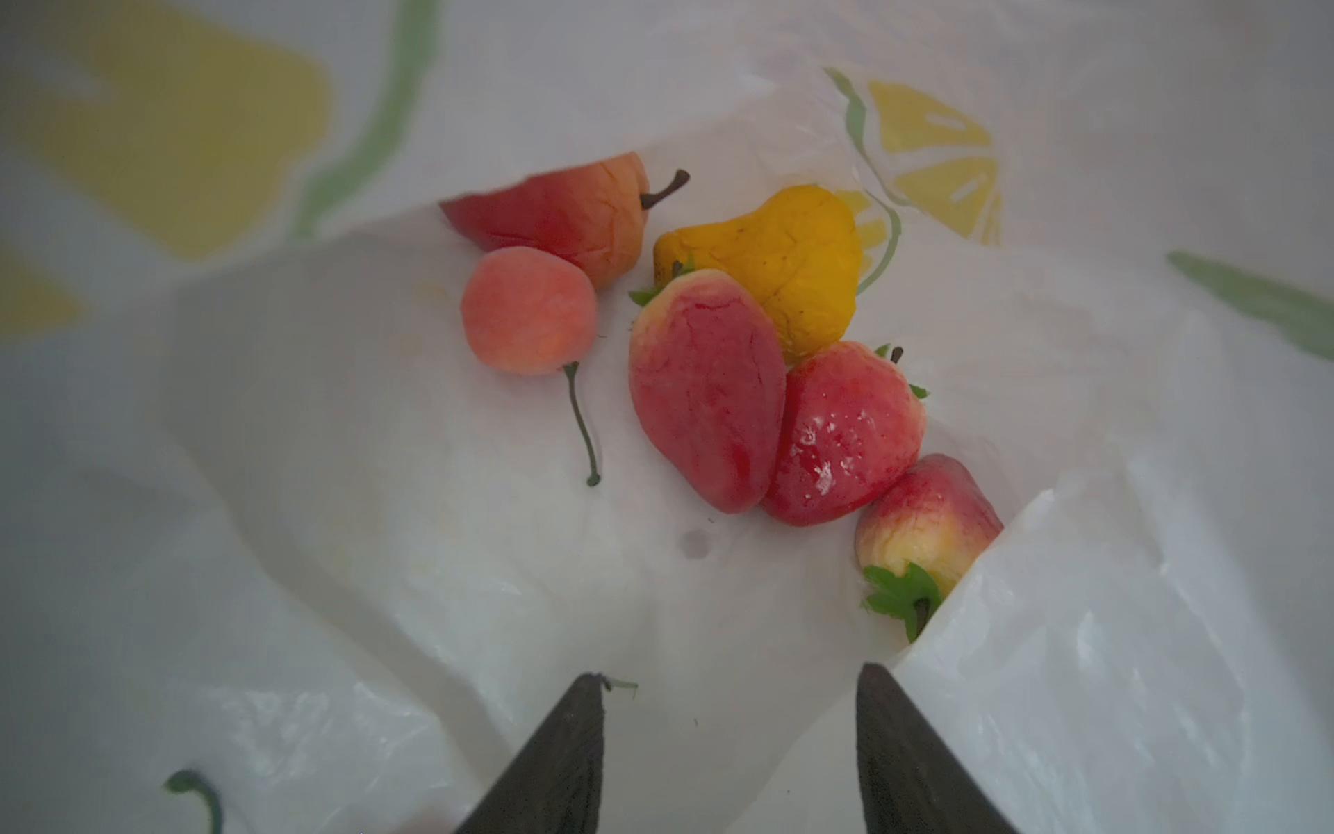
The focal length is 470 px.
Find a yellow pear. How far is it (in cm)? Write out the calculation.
Pixel: (786, 259)
Edge pixels: (741, 215), (797, 363)
Apparent size = sqrt((797 - 741)^2 + (363 - 215)^2) = 158 px
Actual size: about 6.1 cm
Depth = focal length * actual size / apparent size = 470 * 6.1 / 158 = 18.1 cm
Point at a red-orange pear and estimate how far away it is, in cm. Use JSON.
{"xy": [571, 210], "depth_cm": 17.1}
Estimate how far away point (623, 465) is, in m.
0.172
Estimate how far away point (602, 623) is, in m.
0.146
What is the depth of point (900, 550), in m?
0.166
